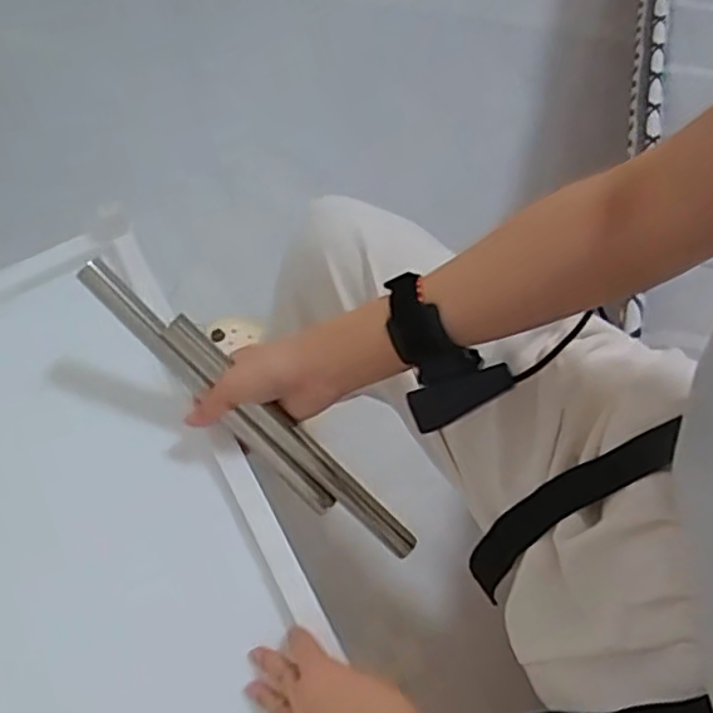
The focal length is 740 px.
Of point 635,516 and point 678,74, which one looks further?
point 678,74

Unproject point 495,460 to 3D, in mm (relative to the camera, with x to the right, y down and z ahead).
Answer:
(102, 76, 541)

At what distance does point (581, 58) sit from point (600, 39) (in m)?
0.06

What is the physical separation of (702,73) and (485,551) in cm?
57.8

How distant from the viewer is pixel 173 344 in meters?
0.54

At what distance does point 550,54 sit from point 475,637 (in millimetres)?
1356

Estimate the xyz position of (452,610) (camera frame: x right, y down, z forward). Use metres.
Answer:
(0.125, 0.330, 0.959)

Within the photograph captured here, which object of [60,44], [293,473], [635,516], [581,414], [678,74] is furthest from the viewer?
[60,44]

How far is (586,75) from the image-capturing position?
1.78m

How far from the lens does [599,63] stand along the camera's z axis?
177.6 centimetres

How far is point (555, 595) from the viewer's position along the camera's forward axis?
0.45 m

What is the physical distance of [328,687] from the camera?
0.43 meters

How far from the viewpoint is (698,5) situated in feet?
2.84

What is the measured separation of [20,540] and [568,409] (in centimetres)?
44.9

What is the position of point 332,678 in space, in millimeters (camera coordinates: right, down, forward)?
(-14, 189, 434)

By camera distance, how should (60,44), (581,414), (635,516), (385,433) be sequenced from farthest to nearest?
1. (60,44)
2. (385,433)
3. (581,414)
4. (635,516)

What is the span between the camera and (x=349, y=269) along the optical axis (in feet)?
2.06

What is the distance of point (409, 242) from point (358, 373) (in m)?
0.23

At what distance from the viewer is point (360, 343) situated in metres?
0.49

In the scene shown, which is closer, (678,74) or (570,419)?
(570,419)

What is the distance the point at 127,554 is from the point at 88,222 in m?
0.85

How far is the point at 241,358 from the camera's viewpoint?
0.53 m

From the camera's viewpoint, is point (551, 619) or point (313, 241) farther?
point (313, 241)
